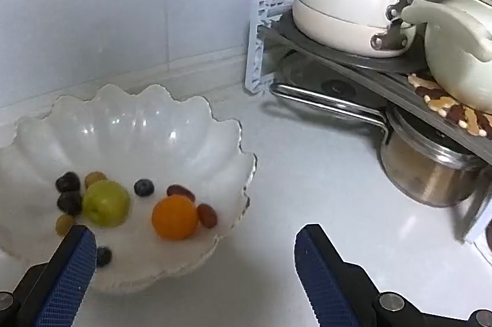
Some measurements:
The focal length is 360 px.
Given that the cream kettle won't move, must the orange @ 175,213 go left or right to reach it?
right
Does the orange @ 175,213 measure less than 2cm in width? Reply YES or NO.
NO
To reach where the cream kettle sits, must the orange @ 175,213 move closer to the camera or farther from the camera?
closer
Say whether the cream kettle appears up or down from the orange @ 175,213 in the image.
up
